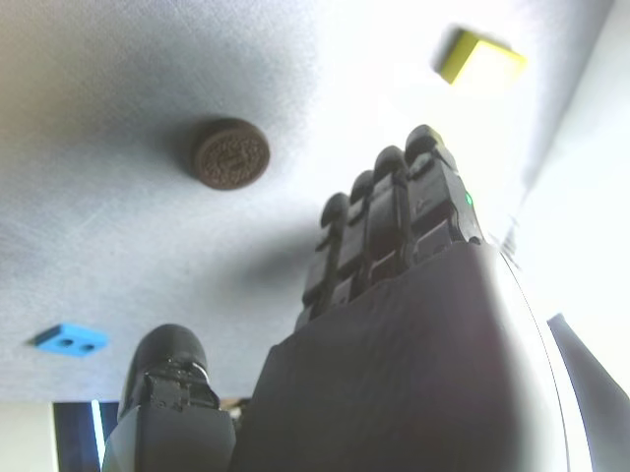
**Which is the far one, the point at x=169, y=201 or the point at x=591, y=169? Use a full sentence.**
Between the point at x=591, y=169 and the point at x=169, y=201, the one that lies farther from the camera is the point at x=591, y=169.

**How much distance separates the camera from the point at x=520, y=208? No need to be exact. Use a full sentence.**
From the viewpoint of this photo, the point at x=520, y=208 is 53 centimetres away.

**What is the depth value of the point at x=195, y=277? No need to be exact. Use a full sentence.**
From the lens, the point at x=195, y=277 is about 26 centimetres away.

